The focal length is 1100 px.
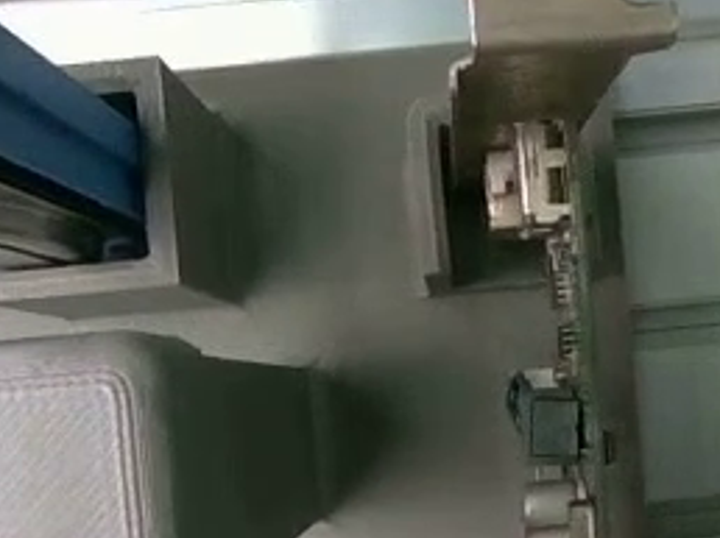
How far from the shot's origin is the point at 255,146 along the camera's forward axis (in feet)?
0.755

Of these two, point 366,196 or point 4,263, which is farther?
point 366,196

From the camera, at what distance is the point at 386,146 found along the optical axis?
0.744ft

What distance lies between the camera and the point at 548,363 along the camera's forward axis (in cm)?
21.7

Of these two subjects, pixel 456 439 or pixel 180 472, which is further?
pixel 456 439

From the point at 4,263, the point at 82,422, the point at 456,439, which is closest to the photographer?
the point at 82,422

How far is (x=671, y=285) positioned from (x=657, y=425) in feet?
0.095

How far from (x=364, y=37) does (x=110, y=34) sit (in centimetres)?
5.3

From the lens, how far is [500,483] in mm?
216

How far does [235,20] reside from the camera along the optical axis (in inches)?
9.35

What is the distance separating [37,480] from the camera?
8.2 cm

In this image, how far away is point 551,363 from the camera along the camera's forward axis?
21.7 centimetres

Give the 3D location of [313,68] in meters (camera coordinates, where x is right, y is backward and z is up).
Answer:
(-0.009, -0.231, 0.040)

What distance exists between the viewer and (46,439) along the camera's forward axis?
0.270 feet

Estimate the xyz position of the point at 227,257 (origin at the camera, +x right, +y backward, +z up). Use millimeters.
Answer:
(-24, -215, 2)

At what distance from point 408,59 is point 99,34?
2.54 inches
